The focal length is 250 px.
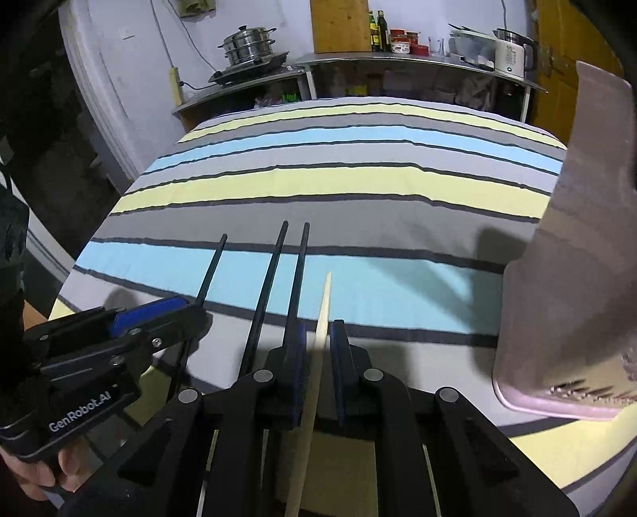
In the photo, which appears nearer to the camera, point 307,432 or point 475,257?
point 307,432

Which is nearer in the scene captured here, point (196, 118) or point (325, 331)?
point (325, 331)

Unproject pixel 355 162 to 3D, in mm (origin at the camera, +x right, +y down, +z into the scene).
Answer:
(37, -99, 216)

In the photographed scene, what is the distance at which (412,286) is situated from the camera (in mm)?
132

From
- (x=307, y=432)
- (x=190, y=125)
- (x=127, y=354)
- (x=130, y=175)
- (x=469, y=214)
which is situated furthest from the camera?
(x=190, y=125)

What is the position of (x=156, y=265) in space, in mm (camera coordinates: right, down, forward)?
(-143, -1, 186)

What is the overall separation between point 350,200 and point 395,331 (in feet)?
0.352

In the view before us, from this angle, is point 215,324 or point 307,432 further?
point 215,324

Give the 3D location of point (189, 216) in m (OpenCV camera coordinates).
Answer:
(-0.126, -0.049, 0.217)

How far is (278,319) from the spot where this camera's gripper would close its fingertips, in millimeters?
25

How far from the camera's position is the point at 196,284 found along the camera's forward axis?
0.540 ft

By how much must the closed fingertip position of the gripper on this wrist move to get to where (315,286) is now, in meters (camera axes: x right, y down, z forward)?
(-0.002, -0.025, 0.016)

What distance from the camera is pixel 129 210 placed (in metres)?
0.268

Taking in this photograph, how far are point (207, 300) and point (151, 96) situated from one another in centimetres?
129.3

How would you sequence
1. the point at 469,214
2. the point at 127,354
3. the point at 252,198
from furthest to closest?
the point at 252,198
the point at 469,214
the point at 127,354

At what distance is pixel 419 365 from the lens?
0.107m

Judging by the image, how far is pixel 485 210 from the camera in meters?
0.156

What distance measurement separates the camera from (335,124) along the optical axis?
0.931ft

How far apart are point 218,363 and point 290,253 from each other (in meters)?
0.084

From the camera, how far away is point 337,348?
0.096 meters

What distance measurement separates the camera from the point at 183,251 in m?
0.189

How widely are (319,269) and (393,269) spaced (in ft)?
0.148

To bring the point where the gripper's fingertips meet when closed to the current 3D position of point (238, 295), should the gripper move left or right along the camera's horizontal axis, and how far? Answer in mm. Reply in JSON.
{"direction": "left", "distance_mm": 51}

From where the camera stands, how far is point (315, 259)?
157mm

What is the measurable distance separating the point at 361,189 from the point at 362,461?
0.184 metres

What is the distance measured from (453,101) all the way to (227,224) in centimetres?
140.4

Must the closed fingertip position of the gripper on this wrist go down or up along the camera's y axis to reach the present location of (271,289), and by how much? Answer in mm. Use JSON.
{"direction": "up", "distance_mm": 22}
